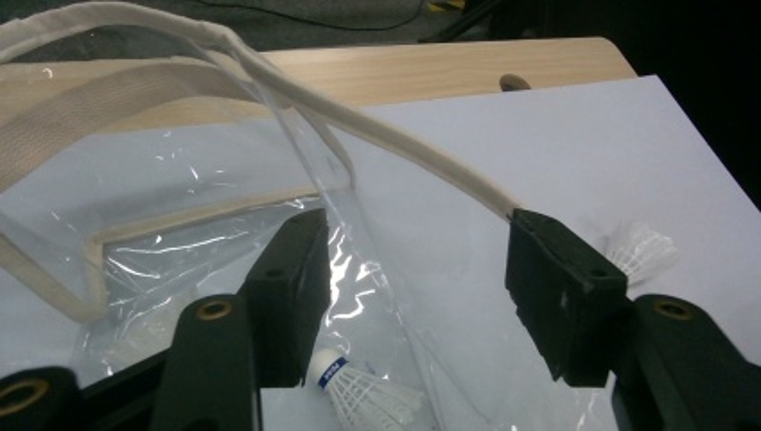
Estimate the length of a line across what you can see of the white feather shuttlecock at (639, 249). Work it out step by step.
Physical size ≈ 5.4 cm
Opposite edges: (620, 225), (658, 272)
Size in pixels = √((658 - 620)² + (272 - 225)²) = 60 px
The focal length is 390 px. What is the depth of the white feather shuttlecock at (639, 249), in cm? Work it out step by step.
Distance from the camera = focal length × physical size / size in pixels = 390 × 5.4 / 60 = 35.1 cm
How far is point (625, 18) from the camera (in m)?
1.114
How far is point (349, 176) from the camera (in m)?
0.353
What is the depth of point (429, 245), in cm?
35.0
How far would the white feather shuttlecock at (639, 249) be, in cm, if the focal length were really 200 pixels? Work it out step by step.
Distance from the camera = focal length × physical size / size in pixels = 200 × 5.4 / 60 = 18.0 cm
